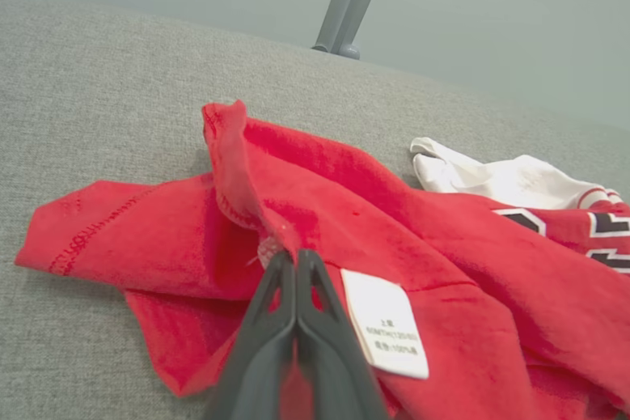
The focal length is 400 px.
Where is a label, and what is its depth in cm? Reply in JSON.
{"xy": [378, 299], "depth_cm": 12.5}
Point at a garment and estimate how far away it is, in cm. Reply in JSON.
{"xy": [579, 214], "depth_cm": 17.3}
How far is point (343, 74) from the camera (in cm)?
33.9
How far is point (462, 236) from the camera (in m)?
0.16
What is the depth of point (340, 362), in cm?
7.1
